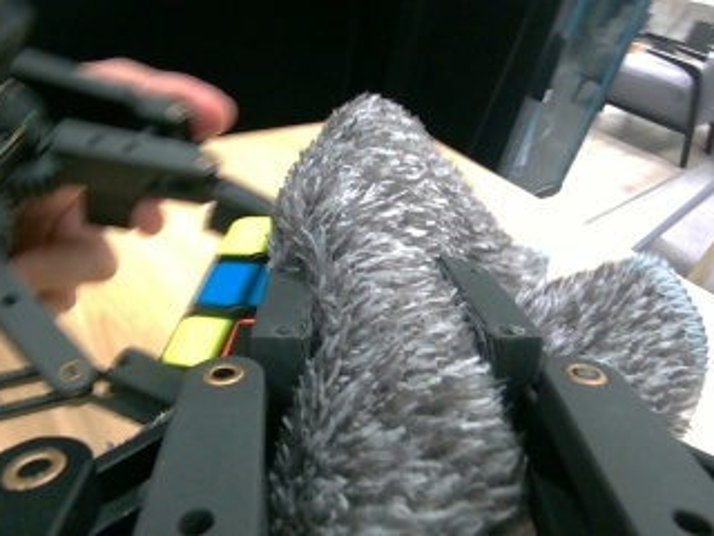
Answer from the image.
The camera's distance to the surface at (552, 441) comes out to 0.2 ft.
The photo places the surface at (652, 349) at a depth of 0.3 ft.
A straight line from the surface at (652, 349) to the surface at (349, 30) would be 4.7 ft long.
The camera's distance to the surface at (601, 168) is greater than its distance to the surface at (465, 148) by 3.5 ft.
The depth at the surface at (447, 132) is 4.9 ft.
